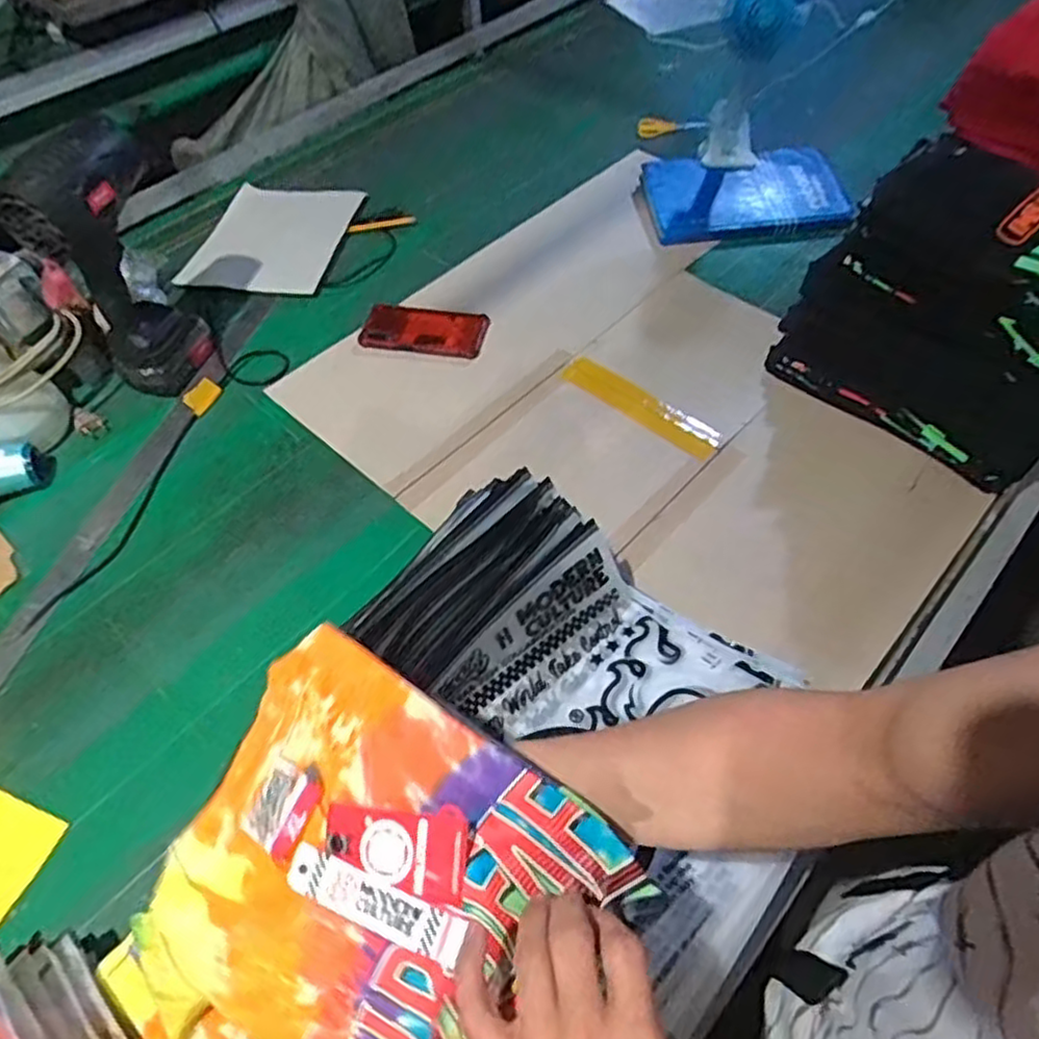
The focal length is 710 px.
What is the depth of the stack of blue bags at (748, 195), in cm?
103.5
